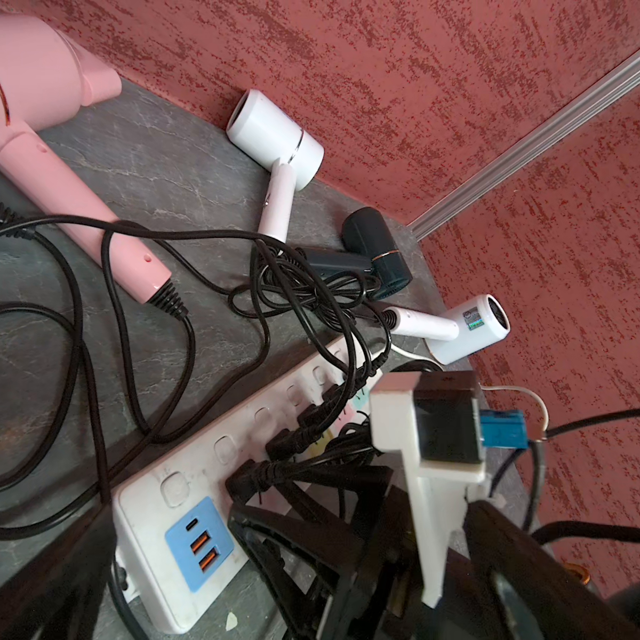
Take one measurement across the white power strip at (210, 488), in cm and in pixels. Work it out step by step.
Physical size: about 22.1 cm
Edges: (124, 592), (321, 356)
Apparent size = sqrt((321 - 124)^2 + (592 - 356)^2) = 307 px
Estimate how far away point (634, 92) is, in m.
0.605
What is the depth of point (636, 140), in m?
0.599
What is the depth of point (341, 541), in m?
0.177
